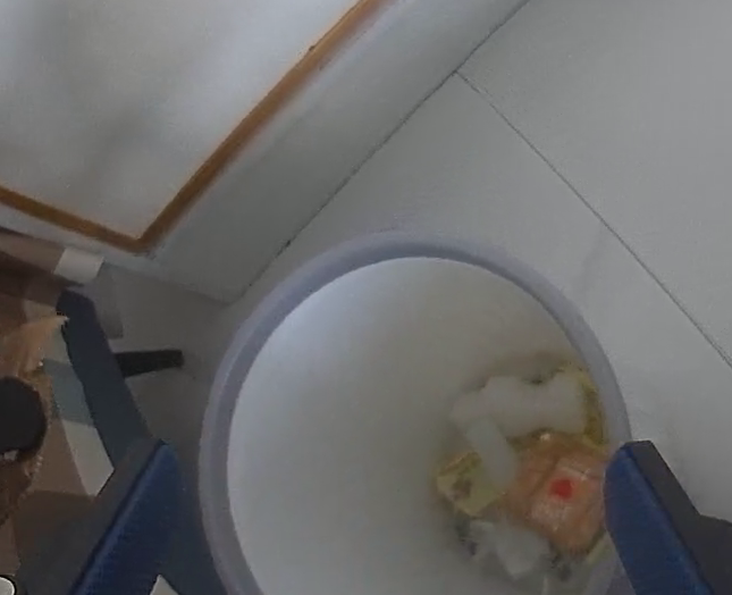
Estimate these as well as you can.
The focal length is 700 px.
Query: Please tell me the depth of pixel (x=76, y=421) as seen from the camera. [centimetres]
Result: 46.5 centimetres
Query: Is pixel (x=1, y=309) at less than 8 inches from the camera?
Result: no
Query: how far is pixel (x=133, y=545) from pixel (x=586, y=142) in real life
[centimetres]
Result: 47.9 centimetres
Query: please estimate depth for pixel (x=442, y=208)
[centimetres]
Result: 56.2 centimetres
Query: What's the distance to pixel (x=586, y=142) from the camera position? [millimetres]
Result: 502 millimetres
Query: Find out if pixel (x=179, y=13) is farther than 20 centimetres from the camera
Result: yes
